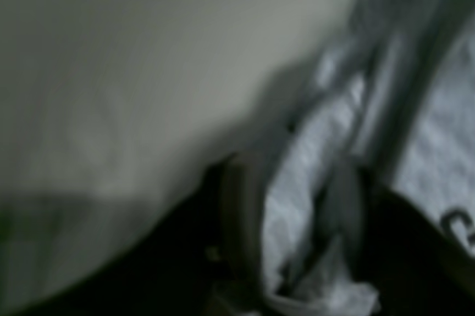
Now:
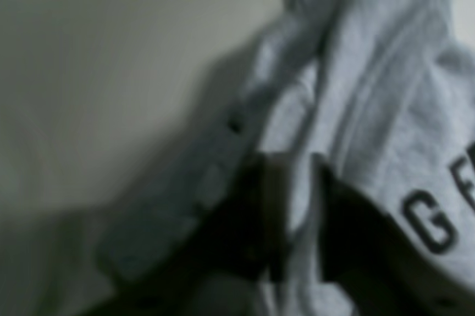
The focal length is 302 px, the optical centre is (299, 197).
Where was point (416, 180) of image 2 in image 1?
[456, 199]
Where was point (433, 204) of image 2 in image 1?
[470, 224]
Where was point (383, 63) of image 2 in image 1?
[437, 88]
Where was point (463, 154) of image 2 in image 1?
out of view
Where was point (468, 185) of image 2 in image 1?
out of view
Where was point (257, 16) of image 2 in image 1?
[322, 33]
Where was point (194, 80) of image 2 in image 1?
[259, 83]
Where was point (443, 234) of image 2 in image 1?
out of view
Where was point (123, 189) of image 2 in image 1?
[182, 171]
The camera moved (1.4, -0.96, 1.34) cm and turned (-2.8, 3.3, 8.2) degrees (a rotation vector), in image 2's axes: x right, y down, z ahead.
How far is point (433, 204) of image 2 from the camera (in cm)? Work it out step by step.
Same point in image 1: (470, 224)
Lens distortion: small
Without the rotation = (470, 224) rotated by (2.8, -3.3, -8.2) degrees = (449, 186)
Disparity in y = 186 − 204 = -18 px
Pixels from centre = 186 − 197 = -11 px
Depth = (focal length × move down − pixels from centre × move ahead) / disparity = (302 × (-0.96) − (-11) × 1.34) / (-18) = (-289.92 − (-14.74)) / (-18) = -275.18 / (-18) = 15.3 cm
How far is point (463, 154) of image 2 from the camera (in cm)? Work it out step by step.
Same point in image 1: out of view, so can't triangulate
Depth ≈ 16.8 cm
